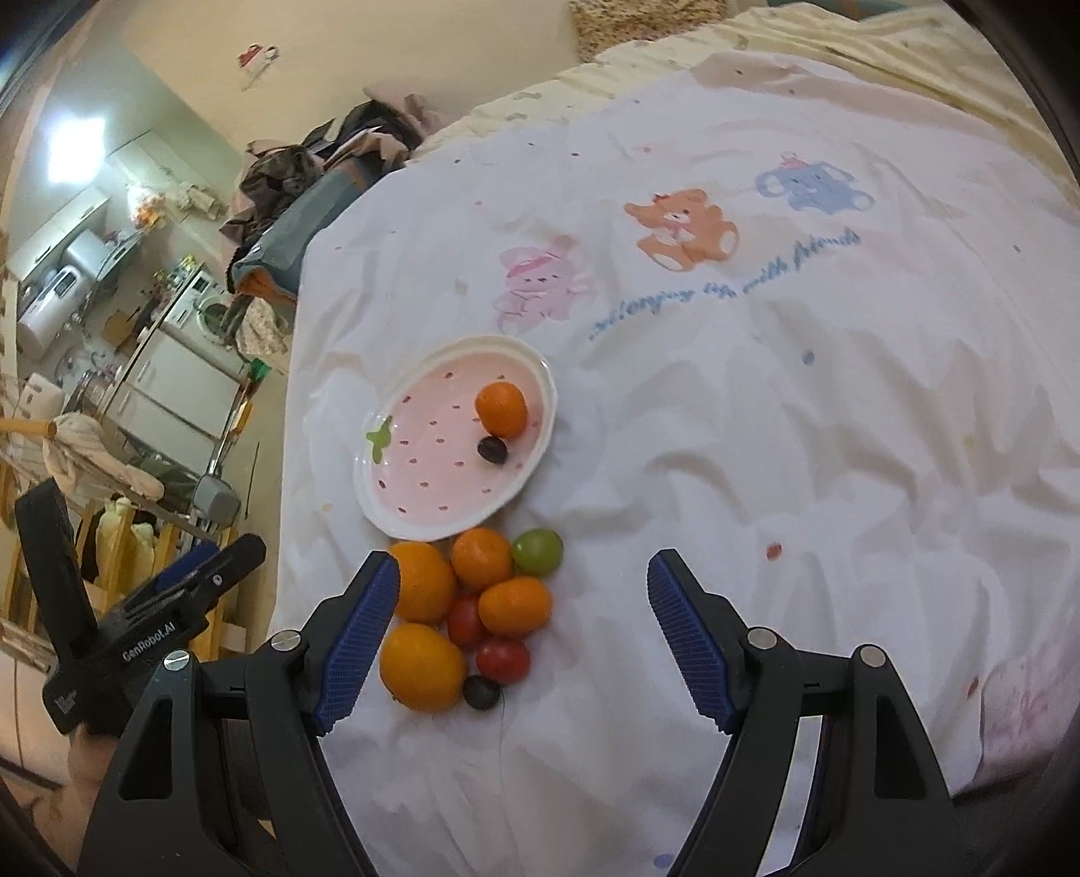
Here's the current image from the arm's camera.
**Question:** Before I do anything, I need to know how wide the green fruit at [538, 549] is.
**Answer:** I'd put it at 3.2 centimeters.

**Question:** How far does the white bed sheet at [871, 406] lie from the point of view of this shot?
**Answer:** I'd say 18.6 centimeters.

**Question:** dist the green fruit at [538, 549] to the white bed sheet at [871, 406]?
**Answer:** Just about 23.2 centimeters.

